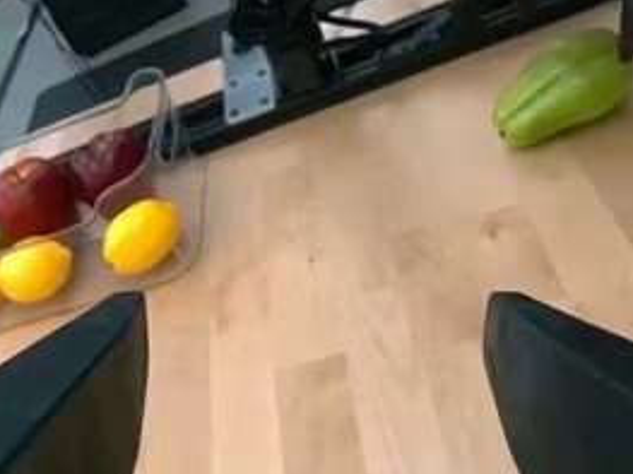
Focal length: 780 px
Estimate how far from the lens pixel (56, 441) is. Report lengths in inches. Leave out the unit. 2.7
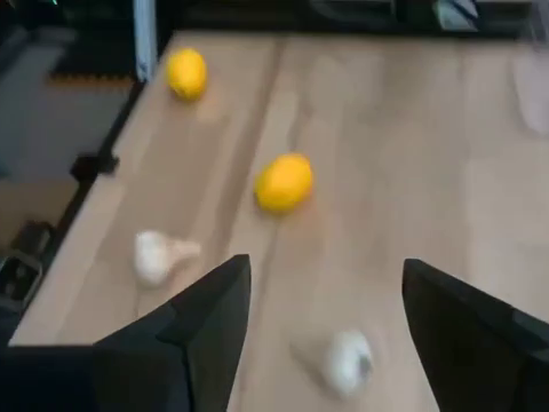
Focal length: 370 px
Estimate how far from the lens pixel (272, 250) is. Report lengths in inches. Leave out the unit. 14.7
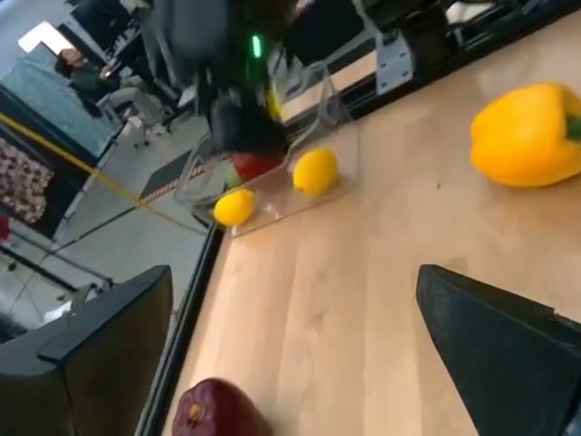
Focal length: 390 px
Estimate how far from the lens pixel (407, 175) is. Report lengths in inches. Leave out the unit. 17.9
